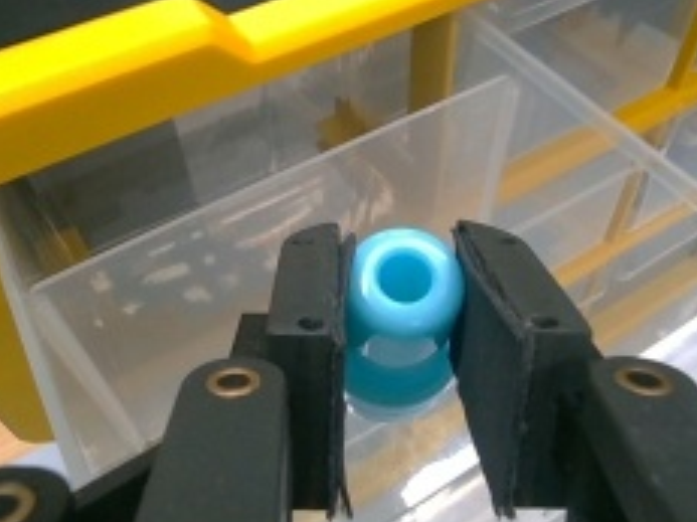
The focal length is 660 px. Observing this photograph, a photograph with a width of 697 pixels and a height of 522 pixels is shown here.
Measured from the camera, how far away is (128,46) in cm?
12.1

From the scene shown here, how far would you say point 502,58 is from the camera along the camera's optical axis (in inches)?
6.12

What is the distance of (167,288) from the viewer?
0.134 meters

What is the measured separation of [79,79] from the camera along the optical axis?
0.386 ft

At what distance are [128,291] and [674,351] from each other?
0.098m

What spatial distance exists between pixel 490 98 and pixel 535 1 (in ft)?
0.125

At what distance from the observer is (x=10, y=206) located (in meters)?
0.134

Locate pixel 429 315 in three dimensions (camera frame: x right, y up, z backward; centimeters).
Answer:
(1.1, -0.8, -9.3)

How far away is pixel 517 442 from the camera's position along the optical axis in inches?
3.07

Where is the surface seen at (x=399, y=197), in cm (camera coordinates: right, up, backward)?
(1.2, 1.5, -15.7)

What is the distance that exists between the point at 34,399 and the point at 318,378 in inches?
4.70

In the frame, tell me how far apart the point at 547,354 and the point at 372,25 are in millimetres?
96

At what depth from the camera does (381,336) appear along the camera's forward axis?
93 millimetres

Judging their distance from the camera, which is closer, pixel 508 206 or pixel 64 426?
pixel 64 426

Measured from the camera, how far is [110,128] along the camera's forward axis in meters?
0.126

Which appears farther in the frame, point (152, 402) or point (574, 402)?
point (152, 402)

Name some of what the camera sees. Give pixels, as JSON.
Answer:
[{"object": "open drawer", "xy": [414, 215]}, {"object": "small blue ring", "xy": [405, 318]}]

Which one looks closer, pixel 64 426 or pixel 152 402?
pixel 64 426
